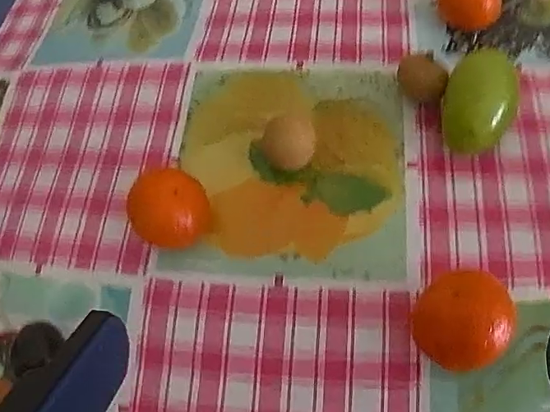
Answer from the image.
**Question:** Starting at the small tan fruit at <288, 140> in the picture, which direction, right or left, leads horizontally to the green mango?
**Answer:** right

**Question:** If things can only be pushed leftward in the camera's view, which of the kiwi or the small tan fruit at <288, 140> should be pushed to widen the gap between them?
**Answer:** the small tan fruit

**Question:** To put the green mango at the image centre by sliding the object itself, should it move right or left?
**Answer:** left

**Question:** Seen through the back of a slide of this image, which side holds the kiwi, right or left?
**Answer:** left

